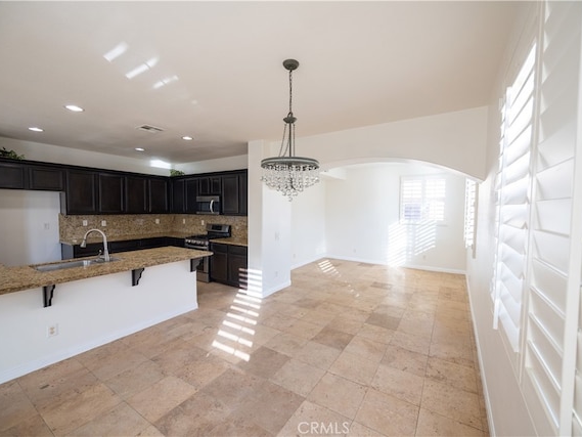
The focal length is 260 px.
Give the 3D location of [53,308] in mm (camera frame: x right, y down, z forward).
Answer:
(-2446, 932, 2757)

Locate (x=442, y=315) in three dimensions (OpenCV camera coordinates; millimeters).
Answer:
(2282, 1464, 3832)

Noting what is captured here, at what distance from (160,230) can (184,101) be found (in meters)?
4.67

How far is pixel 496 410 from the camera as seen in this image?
5.65 feet

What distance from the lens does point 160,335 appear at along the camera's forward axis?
3.30m

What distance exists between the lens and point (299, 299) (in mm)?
4551

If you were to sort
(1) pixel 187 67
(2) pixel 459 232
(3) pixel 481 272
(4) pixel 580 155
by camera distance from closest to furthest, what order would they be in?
(4) pixel 580 155 → (1) pixel 187 67 → (3) pixel 481 272 → (2) pixel 459 232

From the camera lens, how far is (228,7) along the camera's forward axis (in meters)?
1.57

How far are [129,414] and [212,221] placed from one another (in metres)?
4.49

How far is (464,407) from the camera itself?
6.88 feet

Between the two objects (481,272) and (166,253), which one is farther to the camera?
(166,253)

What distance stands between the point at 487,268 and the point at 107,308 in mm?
4124

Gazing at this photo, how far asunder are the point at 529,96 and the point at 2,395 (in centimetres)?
420

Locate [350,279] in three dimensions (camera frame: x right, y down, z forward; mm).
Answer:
(1325, 1366, 5719)

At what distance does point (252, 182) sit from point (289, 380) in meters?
3.16

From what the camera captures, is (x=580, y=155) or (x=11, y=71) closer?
(x=580, y=155)

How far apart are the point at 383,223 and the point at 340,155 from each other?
3762mm

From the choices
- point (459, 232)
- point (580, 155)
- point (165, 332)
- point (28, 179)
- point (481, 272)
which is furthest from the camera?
point (459, 232)

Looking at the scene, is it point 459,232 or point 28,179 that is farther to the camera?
point 459,232

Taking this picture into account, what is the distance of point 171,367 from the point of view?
265 centimetres

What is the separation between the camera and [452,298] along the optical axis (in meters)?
4.53

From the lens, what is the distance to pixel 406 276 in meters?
5.91

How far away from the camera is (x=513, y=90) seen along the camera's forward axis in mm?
1417
